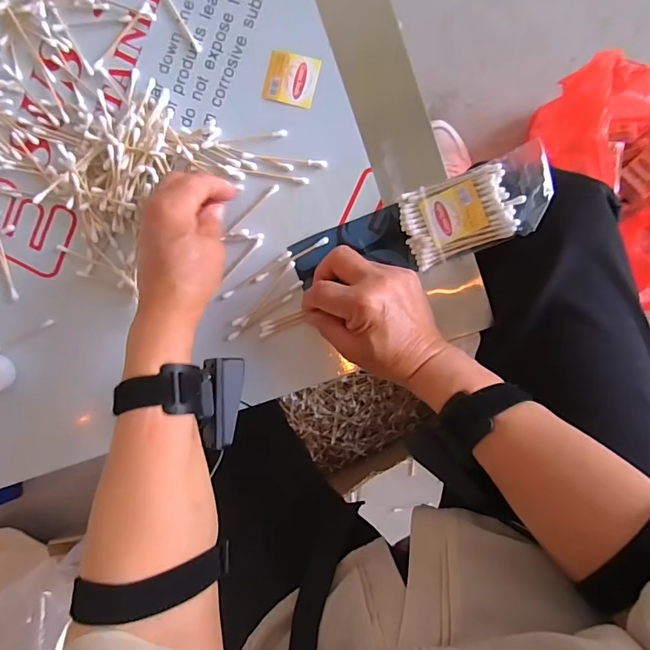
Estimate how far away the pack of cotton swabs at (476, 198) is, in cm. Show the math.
Endpoints: (407, 240), (552, 179)
Real size ~ 12.5 cm
Size in pixels = sqrt((552 - 407)**2 + (240 - 179)**2) = 157 px
Focal length ~ 460 px
Depth = focal length * real size / size in pixels = 460 * 12.5 / 157 = 36.6 cm
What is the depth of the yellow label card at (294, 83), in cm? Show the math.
Endpoints: (297, 54), (284, 105)
Real size ~ 4.4 cm
Size in pixels = sqrt((297 - 284)**2 + (105 - 54)**2) = 53 px
Depth = focal length * real size / size in pixels = 460 * 4.4 / 53 = 38.2 cm
